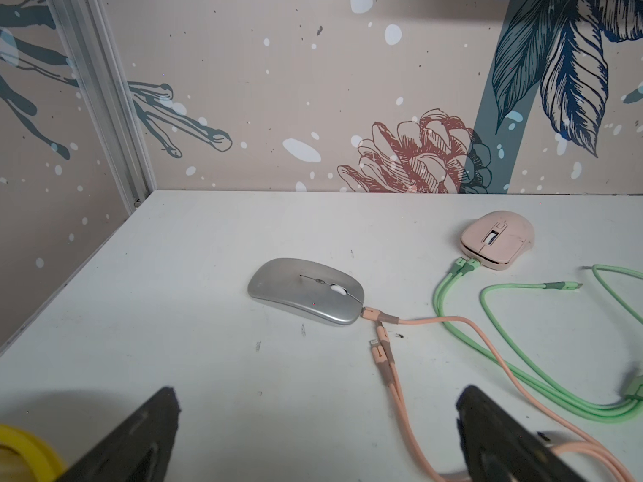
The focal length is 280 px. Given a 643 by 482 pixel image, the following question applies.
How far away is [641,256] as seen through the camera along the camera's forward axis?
0.352m

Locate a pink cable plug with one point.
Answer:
[369,314]

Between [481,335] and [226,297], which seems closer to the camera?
[481,335]

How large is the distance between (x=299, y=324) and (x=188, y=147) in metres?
0.349

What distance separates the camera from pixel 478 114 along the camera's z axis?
0.452 metres

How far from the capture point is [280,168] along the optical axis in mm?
479

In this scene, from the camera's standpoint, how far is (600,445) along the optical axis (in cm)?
18.9

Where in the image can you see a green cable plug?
(465,268)

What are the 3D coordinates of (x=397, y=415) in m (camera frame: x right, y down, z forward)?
(0.052, 0.112, 0.198)

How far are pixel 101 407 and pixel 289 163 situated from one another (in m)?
0.375

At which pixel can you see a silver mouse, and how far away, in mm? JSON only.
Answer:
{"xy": [306, 290], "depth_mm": 258}

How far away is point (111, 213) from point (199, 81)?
230 millimetres

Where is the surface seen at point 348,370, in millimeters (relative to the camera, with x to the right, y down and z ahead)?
(21, 94, 223)

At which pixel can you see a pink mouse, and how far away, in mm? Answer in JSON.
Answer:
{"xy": [497, 239], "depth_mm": 316}

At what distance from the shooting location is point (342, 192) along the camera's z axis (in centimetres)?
50.4

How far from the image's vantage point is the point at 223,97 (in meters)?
0.419

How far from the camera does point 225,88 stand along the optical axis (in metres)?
0.413

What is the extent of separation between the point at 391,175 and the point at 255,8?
0.991ft

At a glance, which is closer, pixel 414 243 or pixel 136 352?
pixel 136 352

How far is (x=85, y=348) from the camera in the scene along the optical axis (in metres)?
0.228

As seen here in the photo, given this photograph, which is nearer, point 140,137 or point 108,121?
point 108,121
